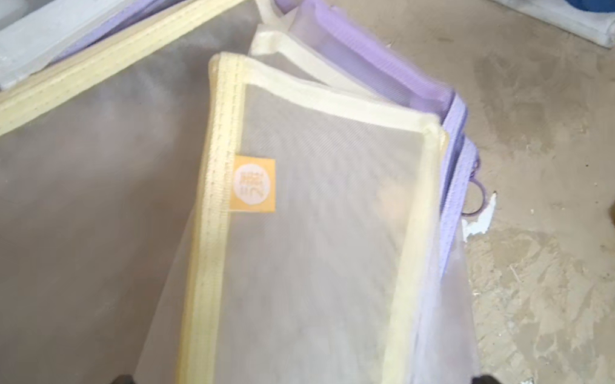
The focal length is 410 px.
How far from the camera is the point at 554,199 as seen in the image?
313mm

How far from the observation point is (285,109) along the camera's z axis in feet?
0.555

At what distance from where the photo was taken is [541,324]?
276 mm

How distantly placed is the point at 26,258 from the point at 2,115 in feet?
0.169

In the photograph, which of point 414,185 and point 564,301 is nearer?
point 414,185

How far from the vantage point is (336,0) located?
261mm

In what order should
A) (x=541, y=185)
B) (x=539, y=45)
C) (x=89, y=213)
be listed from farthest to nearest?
(x=539, y=45), (x=541, y=185), (x=89, y=213)

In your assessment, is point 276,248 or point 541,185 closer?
point 276,248

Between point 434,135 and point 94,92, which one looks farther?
point 434,135

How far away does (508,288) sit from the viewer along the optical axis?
10.62 inches

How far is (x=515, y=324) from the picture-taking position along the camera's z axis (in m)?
0.265

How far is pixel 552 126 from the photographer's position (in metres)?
0.334

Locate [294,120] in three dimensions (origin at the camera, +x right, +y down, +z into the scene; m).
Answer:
(-0.006, -0.029, 0.171)

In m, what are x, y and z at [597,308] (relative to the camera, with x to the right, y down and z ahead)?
(0.214, 0.080, 0.305)

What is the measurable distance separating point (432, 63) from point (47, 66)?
0.771 ft

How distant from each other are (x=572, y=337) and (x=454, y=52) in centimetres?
20.6

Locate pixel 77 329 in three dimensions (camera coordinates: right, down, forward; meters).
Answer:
(-0.090, 0.050, 0.161)

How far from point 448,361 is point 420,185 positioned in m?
0.099

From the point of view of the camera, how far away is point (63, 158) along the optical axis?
17.0 cm

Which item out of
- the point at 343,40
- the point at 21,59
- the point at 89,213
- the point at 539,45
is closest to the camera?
the point at 21,59

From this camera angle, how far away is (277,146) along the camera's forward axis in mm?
166

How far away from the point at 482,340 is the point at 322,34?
0.631 feet

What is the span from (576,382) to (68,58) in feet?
1.133
